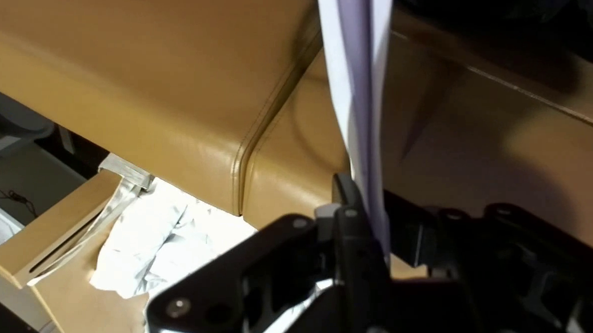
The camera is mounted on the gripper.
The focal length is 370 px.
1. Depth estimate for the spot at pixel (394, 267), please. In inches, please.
Along the camera's viewing axis, the spot at pixel (394, 267) is 5.1 inches out.
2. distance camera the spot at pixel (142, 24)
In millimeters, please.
The distance from the camera to the spot at pixel (142, 24) is 492 millimeters.
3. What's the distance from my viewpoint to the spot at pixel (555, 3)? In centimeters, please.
Looking through the camera, the spot at pixel (555, 3) is about 37.5 centimeters away.
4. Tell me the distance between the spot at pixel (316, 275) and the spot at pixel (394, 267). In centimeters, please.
Measured in 3D, the distance from the spot at pixel (316, 275) to the spot at pixel (394, 267) is 2.8 centimeters.
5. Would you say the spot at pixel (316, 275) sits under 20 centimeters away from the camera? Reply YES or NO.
YES.
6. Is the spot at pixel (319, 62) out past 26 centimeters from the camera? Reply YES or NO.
YES.
